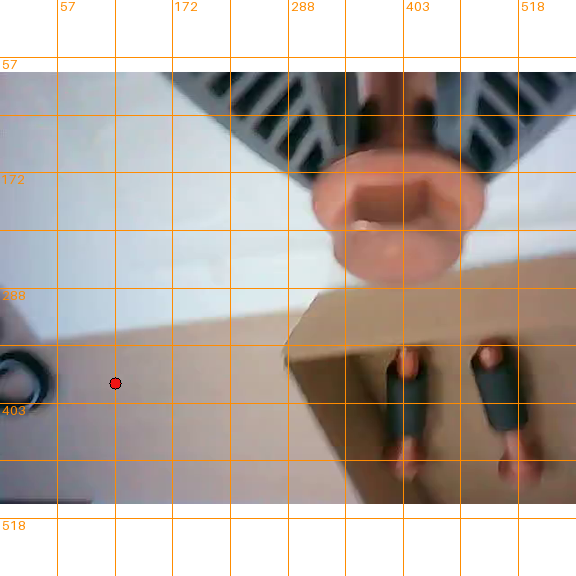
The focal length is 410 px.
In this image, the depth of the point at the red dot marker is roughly 28.2 cm.
